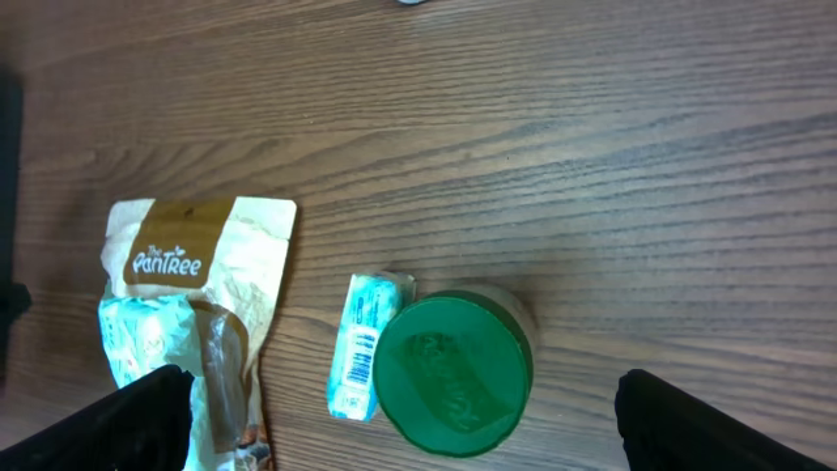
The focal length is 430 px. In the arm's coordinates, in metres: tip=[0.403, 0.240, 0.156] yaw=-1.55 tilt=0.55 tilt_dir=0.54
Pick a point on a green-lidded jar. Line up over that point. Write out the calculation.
Green-lidded jar: at (450, 373)
Going straight down, the gripper lands at: (472, 328)
Error right in the image ≈ -0.008 m
Error up in the image ≈ -0.019 m
Image right, in the arm's axes = (cos(yaw), sin(yaw)) = (cos(-1.55), sin(-1.55)) = (0.021, -1.000)
Image up, in the arm's axes = (-sin(yaw), cos(yaw)) = (1.000, 0.021)
Move = error right · image right + error up · image up = -0.008 · (0.021, -1.000) + (-0.019) · (1.000, 0.021) = (-0.019, 0.008) m
Target = tip + move = (0.403, 0.240) + (-0.019, 0.008) = (0.384, 0.248) m
Length of the move = √((-0.019)² + 0.008²) = 0.021 m
Lined up before the move (within 0.02 m)? 0.021 ≥ 0.02, so no
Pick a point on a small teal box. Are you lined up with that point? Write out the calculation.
Small teal box: at (364, 343)
Going straight down, the gripper lands at: (472, 328)
Error right in the image ≈ -0.062 m
Error up in the image ≈ -0.018 m
Image right, in the arm's axes = (cos(yaw), sin(yaw)) = (cos(-1.55), sin(-1.55)) = (0.021, -1.000)
Image up, in the arm's axes = (-sin(yaw), cos(yaw)) = (1.000, 0.021)
Move = error right · image right + error up · image up = -0.062 · (0.021, -1.000) + (-0.018) · (1.000, 0.021) = (-0.019, 0.062) m
Target = tip + move = (0.403, 0.240) + (-0.019, 0.062) = (0.384, 0.302) m
Length of the move = √((-0.019)² + 0.062²) = 0.065 m
Lined up (within 0.02 m)? 0.065 ≥ 0.02, so no
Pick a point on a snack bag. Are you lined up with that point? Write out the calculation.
Snack bag: at (196, 283)
Going straight down, the gripper lands at: (472, 328)
Error right in the image ≈ -0.180 m
Error up in the image ≈ 0.010 m
Image right, in the arm's axes = (cos(yaw), sin(yaw)) = (cos(-1.55), sin(-1.55)) = (0.021, -1.000)
Image up, in the arm's axes = (-sin(yaw), cos(yaw)) = (1.000, 0.021)
Move = error right · image right + error up · image up = -0.180 · (0.021, -1.000) + 0.010 · (1.000, 0.021) = (0.006, 0.180) m
Target = tip + move = (0.403, 0.240) + (0.006, 0.180) = (0.409, 0.420) m
Length of the move = √(0.006² + 0.180²) = 0.180 m
Lined up (within 0.02 m)? 0.180 ≥ 0.02, so no
